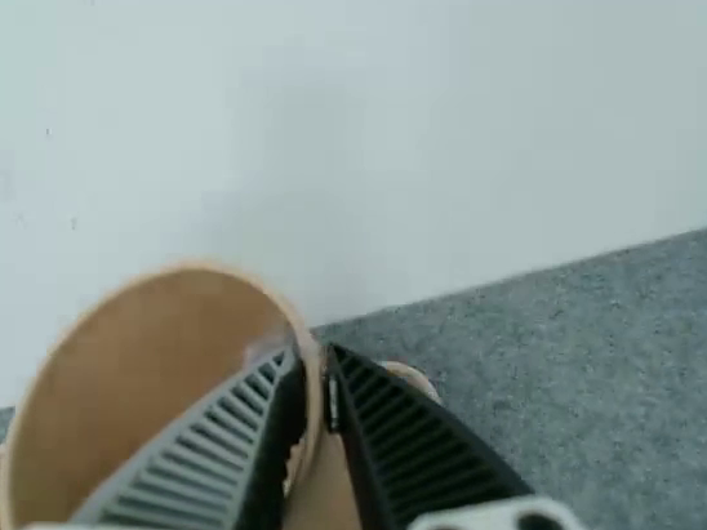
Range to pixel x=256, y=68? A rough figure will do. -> 11 inches.
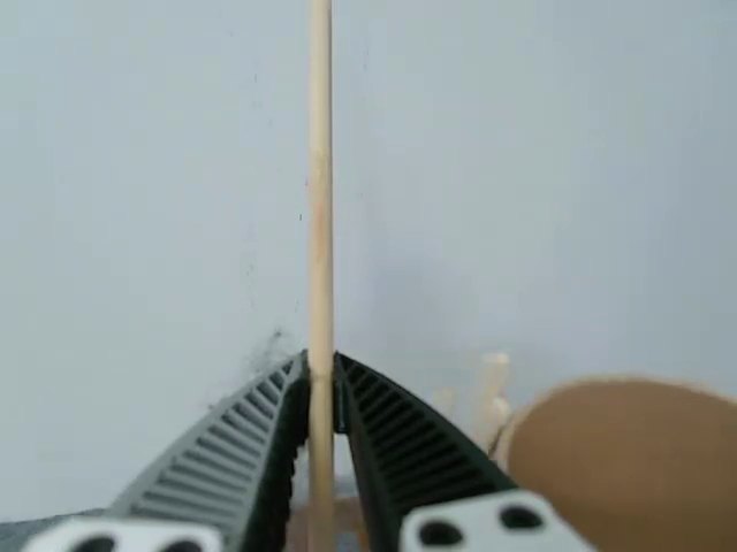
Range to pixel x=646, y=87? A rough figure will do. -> 10 inches.
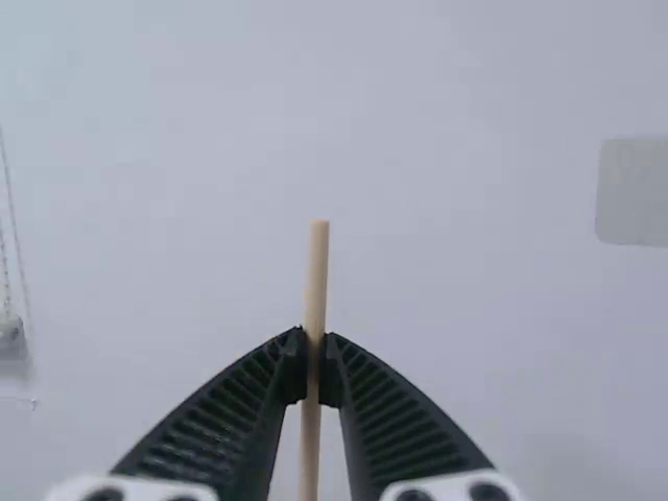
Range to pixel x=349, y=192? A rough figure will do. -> 14 inches.
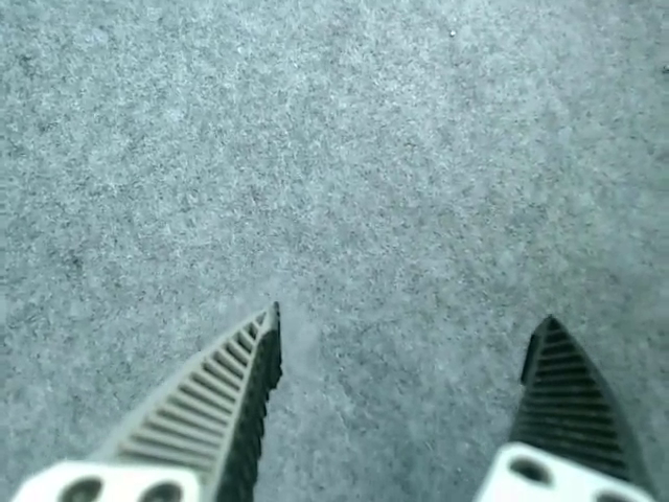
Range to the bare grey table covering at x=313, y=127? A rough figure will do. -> 8 inches.
